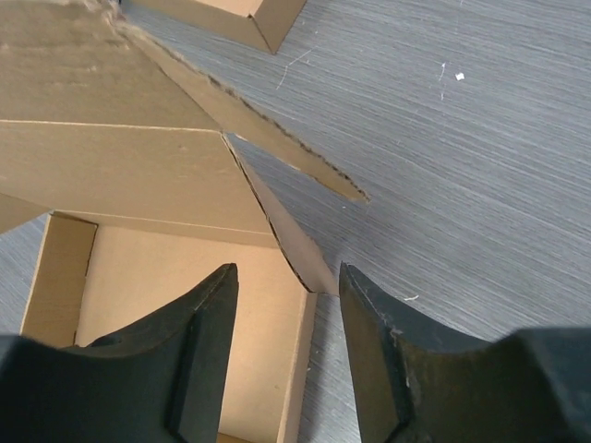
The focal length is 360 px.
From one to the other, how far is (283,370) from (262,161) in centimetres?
20.7

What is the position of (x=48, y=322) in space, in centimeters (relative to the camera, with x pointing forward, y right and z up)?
(36.2, -24.4, -9.8)

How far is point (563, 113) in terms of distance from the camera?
30.3 cm

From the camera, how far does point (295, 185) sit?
364mm

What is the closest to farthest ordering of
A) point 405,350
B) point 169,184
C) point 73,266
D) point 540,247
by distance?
point 405,350, point 169,184, point 540,247, point 73,266

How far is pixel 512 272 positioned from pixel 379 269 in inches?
4.14

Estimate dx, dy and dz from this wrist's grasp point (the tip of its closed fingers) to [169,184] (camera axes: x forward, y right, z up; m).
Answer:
(0.051, -0.065, 0.041)

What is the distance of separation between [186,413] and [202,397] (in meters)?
0.01

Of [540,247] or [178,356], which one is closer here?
[178,356]

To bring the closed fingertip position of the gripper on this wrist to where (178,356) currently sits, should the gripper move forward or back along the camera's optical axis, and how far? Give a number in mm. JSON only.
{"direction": "back", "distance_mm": 76}

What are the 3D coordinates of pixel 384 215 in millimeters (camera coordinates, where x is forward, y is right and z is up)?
(332, 86, 9)

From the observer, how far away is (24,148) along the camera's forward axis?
178 millimetres

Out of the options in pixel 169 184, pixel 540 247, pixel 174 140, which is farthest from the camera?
pixel 540 247

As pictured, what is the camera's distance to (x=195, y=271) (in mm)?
379

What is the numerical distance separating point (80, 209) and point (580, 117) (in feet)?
1.44

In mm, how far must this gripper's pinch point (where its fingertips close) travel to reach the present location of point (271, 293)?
207

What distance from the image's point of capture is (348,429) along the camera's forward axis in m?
0.31

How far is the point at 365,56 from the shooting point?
368 mm

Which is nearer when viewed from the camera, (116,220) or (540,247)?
(540,247)

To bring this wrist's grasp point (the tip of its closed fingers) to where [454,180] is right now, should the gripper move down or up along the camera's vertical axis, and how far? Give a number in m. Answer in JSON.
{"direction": "up", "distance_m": 0.058}

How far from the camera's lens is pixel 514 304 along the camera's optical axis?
287 millimetres

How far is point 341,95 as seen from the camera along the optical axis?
36.8cm

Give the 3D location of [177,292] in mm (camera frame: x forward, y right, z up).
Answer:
(380, -118, -70)

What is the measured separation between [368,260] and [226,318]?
0.737 ft

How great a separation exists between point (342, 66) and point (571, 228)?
0.25 meters

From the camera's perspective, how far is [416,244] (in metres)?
0.32

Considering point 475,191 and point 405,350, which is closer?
point 405,350
